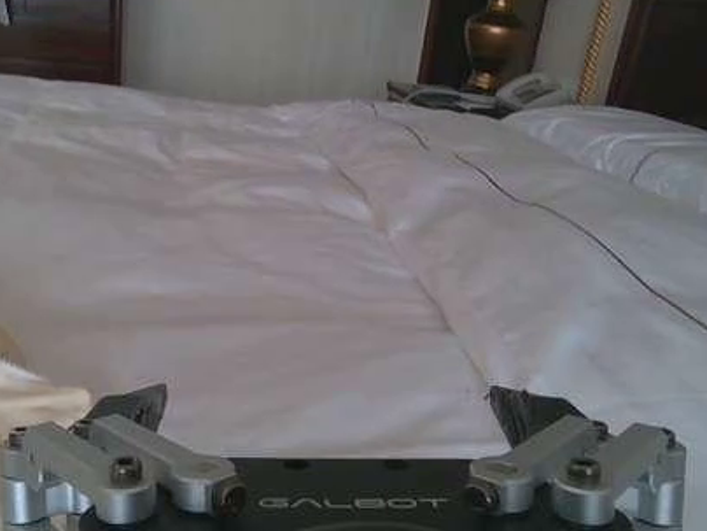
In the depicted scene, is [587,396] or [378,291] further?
[378,291]

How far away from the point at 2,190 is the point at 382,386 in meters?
0.563

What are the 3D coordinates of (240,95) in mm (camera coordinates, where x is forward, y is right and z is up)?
(3605, -606, 911)

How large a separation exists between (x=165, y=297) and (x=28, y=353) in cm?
14.1

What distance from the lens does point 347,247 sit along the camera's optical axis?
79.0 cm

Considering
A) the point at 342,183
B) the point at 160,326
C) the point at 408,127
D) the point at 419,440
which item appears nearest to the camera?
the point at 419,440

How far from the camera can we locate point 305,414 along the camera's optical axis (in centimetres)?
48.3

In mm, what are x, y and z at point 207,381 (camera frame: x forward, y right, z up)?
(503, -109, -85)

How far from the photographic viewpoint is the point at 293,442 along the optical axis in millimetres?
454

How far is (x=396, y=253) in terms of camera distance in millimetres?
808

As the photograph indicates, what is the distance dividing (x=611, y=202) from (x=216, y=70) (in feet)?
9.828

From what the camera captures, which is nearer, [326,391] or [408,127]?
[326,391]

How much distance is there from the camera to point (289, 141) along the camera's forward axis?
4.396ft

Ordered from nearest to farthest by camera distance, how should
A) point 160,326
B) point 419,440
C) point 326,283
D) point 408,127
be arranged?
point 419,440, point 160,326, point 326,283, point 408,127

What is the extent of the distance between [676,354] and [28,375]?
47.7 centimetres

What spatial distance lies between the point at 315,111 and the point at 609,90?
0.988 m

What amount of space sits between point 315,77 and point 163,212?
3.022 meters

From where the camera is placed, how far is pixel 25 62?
283.2cm

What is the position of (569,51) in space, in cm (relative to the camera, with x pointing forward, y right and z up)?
(244.4, 75.6, 75.3)

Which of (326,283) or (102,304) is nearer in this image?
(102,304)

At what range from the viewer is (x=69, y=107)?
1382 mm

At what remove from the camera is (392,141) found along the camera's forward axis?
1.188 m

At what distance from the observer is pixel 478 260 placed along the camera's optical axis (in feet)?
2.291
